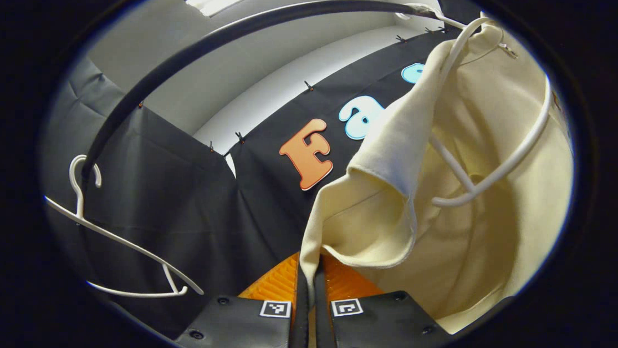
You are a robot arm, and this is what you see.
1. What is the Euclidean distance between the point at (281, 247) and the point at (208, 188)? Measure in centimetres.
45.0 centimetres
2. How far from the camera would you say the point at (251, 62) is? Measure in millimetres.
1488 millimetres
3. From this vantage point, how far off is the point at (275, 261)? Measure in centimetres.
67.0 centimetres
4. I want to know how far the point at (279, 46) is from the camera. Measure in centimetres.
144.7 centimetres
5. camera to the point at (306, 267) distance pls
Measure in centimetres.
10.7 centimetres
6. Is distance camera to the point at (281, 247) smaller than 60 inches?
Yes
